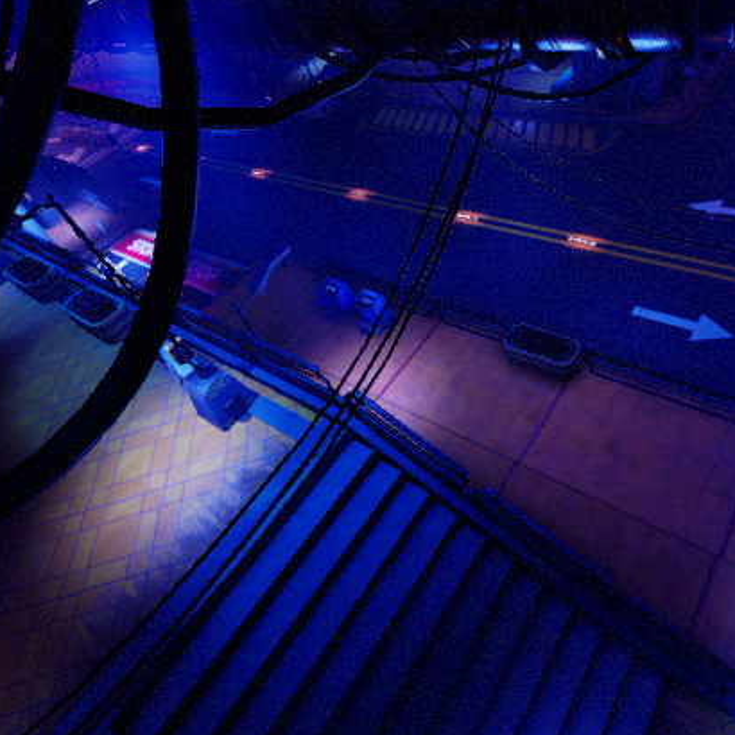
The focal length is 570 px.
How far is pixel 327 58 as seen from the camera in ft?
38.1

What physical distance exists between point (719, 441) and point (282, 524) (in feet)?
34.4

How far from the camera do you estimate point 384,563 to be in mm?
11400

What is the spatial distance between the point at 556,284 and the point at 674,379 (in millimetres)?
5315

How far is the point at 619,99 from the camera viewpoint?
24.0 meters

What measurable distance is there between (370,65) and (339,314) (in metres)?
16.8

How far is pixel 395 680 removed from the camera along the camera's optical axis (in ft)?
35.1

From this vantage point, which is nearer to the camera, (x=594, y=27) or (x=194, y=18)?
(x=594, y=27)

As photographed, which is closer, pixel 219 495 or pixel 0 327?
pixel 219 495

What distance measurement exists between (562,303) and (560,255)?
2.45 m

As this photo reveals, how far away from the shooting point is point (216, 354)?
47.9ft

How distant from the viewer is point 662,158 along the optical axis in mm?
21048

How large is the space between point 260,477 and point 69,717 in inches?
179

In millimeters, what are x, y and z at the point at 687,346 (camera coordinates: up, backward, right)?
(606, -15529, 9263)

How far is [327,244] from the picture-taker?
2476 centimetres

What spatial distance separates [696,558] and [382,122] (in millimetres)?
26397

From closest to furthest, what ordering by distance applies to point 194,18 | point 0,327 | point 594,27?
point 594,27
point 194,18
point 0,327

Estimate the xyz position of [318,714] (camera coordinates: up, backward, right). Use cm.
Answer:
(-576, -1049, -73)

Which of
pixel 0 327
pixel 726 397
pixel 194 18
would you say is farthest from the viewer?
pixel 0 327

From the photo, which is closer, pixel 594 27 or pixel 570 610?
pixel 594 27

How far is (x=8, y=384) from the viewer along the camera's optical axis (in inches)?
681

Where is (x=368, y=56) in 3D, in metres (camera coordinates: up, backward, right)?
(2.42, -4.25, 0.01)

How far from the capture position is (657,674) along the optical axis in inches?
435
